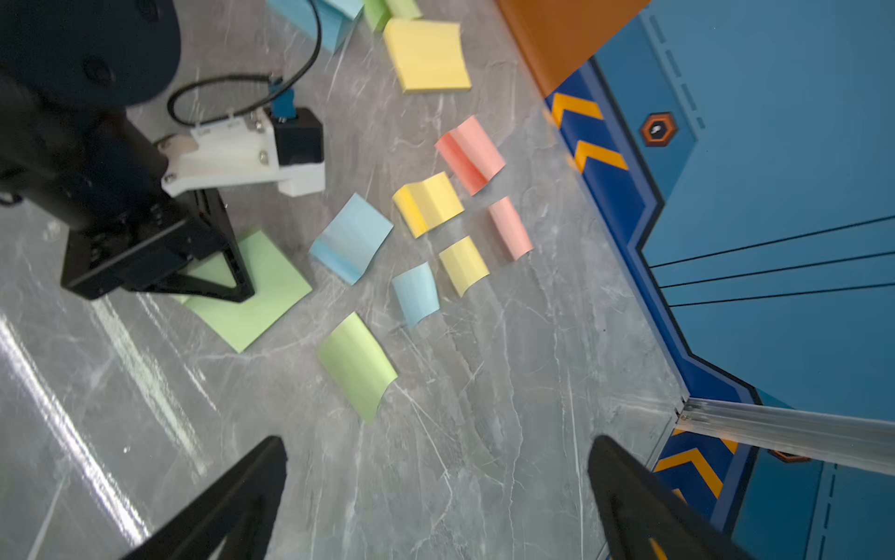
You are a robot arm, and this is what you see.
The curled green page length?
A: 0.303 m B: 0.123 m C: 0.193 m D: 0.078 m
D
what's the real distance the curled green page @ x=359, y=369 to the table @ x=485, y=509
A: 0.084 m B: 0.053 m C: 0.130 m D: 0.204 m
D
